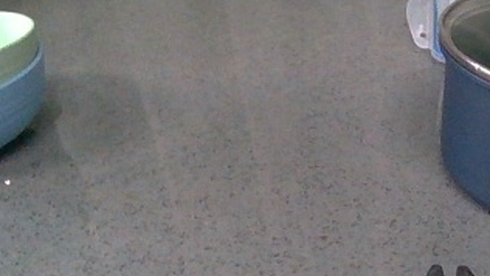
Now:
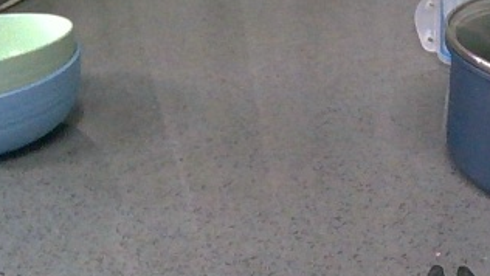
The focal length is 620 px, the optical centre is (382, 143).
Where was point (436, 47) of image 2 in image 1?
[429, 43]
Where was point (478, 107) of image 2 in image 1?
[475, 116]
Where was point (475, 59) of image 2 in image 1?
[472, 65]
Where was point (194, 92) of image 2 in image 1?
[171, 94]
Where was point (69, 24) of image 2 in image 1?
[31, 22]
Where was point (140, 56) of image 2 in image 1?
[114, 54]
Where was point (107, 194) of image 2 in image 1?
[72, 211]
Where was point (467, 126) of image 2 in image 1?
[463, 136]
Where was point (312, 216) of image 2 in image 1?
[295, 235]
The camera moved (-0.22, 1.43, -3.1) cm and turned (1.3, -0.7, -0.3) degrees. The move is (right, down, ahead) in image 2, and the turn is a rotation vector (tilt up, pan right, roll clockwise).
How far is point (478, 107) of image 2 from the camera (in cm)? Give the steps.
In image 1: (475, 116)
Lens distortion: small
With the camera's turn undone = (475, 116) rotated by (-1.3, 0.7, 0.3) degrees = (483, 131)
Parallax in y = 131 − 107 = 24 px
Pixels from centre = 131 − 143 = -12 px
Depth = (focal length × move down − pixels from centre × move ahead) / parallax = (620 × 1.43 − (-12) × (-3.1)) / 24 = (886.6 − 37.2) / 24 = 849.4 / 24 = 35.4 cm
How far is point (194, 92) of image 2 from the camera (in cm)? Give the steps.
In image 1: (171, 94)
Lens distortion: small
With the camera's turn undone = (171, 94) rotated by (-1.3, 0.7, 0.3) degrees = (180, 107)
Parallax in y = 107 − 92 = 15 px
Pixels from centre = 107 − 143 = -36 px
Depth = (focal length × move down − pixels from centre × move ahead) / parallax = (620 × 1.43 − (-36) × (-3.1)) / 15 = (886.6 − 111.6) / 15 = 775 / 15 = 51.7 cm
